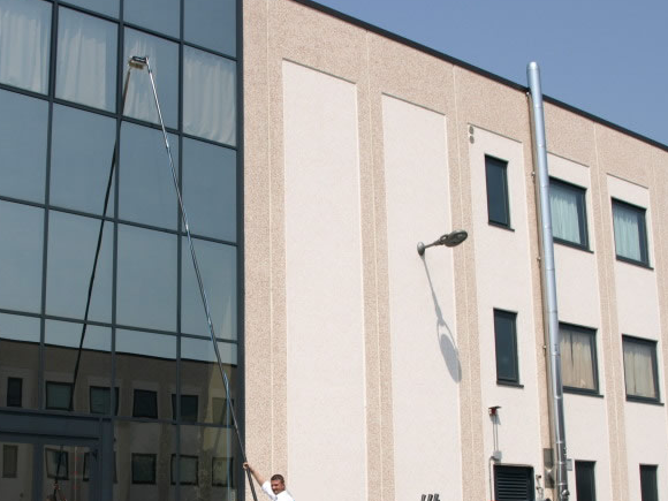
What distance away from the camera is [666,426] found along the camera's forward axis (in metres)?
26.7

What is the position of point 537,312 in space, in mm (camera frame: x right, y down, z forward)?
(4422, 1362, 24054)

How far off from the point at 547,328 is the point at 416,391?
4229 millimetres

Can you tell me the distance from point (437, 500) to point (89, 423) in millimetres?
5366

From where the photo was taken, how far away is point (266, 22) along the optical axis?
2025 cm

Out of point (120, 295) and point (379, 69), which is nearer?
point (120, 295)

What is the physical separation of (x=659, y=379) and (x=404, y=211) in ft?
30.5

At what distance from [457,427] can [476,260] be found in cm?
361

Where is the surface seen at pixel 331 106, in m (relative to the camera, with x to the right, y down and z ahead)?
(-0.06, -2.74, 20.86)

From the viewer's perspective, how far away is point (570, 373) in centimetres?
2474

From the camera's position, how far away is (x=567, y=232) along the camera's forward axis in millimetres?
25877

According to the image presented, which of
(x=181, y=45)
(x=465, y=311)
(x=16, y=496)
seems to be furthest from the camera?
(x=465, y=311)

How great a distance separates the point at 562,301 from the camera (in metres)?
24.9

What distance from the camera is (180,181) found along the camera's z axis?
1814 centimetres

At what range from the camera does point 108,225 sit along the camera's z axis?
16999mm

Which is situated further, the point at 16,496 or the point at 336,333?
the point at 336,333

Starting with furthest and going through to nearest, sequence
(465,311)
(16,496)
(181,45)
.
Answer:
(465,311)
(181,45)
(16,496)

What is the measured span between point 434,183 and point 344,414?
5.60m

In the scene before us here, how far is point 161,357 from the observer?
56.4 feet

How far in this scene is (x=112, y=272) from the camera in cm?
1680

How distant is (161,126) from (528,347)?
10.0 metres

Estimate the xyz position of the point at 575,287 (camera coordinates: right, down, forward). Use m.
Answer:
(5.52, 0.85, 25.36)

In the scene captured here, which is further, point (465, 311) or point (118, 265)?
point (465, 311)
